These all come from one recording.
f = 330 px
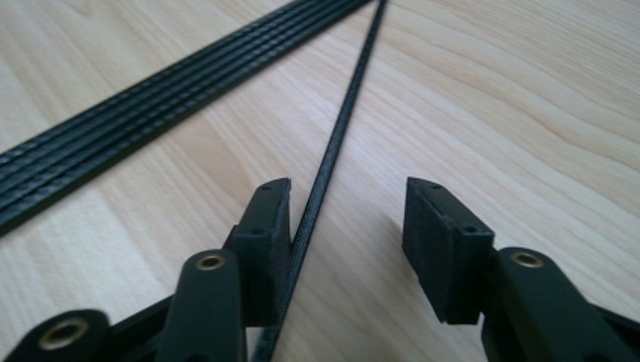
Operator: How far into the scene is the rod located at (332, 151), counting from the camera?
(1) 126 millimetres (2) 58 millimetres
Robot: 1
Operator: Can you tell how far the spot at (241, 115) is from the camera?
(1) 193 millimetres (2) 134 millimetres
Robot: 2
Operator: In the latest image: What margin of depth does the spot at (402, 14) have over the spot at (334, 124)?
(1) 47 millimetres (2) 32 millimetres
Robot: 2
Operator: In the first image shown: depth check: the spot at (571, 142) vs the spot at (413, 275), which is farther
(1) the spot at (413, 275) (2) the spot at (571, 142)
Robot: 2
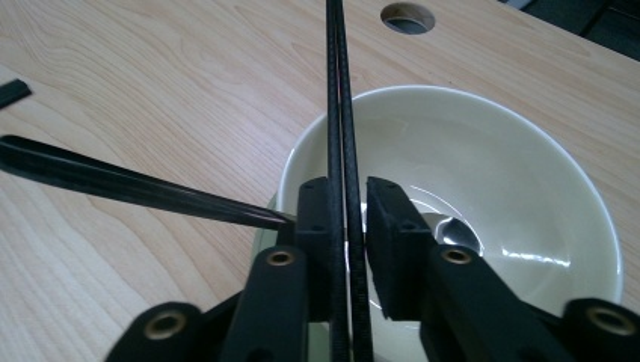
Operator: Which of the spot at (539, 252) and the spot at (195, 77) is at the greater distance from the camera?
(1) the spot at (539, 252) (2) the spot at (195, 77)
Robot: 2
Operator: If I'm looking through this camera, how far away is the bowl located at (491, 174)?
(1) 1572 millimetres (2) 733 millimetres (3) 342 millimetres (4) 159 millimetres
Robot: 4
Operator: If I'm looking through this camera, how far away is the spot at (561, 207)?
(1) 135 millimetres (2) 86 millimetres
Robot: 1
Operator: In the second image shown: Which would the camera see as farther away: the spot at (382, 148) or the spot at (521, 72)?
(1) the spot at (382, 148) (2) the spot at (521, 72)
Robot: 2
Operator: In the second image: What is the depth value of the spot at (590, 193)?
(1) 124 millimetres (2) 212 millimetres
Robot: 1
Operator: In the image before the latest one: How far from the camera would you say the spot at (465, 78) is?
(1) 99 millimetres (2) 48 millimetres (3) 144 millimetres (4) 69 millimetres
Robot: 3
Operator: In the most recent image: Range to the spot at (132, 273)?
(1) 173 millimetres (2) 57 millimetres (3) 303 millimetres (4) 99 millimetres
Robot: 1
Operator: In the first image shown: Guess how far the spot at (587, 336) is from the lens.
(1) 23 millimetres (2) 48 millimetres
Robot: 2
